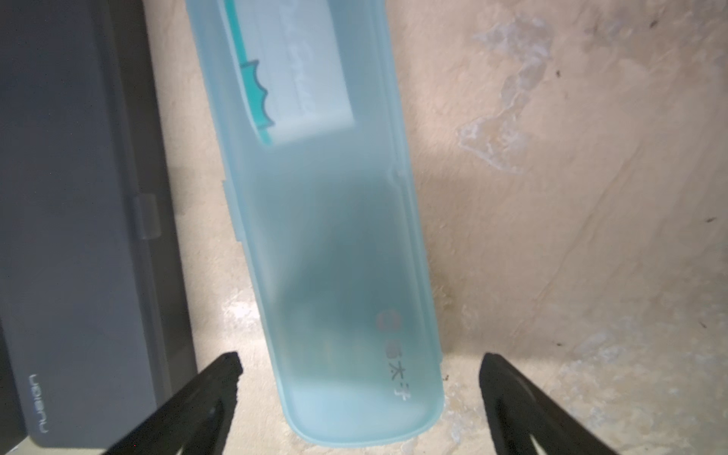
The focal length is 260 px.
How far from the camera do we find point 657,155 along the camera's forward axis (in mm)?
107

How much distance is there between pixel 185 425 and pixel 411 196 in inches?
4.21

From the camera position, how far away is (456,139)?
11.3 cm

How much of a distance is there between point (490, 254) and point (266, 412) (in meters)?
0.14

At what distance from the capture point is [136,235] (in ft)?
0.36

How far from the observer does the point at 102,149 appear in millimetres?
103

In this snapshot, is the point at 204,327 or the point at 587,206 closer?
the point at 587,206

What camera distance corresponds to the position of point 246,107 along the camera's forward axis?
0.326 feet

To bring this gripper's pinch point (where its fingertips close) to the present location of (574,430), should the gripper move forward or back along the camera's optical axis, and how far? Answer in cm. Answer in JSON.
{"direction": "back", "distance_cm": 3.3}

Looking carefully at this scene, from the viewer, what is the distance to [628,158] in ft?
0.36

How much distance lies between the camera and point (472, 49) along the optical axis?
4.27 inches

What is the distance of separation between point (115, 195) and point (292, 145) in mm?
76

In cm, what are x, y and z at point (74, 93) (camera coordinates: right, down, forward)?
(-11.3, -4.9, 10.0)

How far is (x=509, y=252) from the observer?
4.61 inches

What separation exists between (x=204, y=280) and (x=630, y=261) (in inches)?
7.94

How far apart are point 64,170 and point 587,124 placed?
219 mm

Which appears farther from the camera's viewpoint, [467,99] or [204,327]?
[204,327]

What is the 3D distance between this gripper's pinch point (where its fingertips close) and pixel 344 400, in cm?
2.9

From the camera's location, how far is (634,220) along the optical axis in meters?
0.11

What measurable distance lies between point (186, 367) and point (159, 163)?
96mm

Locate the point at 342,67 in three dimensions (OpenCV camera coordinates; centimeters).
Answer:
(-0.7, -6.0, 10.3)

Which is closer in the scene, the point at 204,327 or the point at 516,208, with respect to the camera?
the point at 516,208

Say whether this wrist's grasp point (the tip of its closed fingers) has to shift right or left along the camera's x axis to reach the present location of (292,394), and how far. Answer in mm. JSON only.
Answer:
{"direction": "left", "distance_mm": 30}

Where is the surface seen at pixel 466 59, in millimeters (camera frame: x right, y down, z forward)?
(46, -67, 109)

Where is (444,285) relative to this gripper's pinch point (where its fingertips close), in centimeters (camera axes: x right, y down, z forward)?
(4.0, -2.4, 2.6)
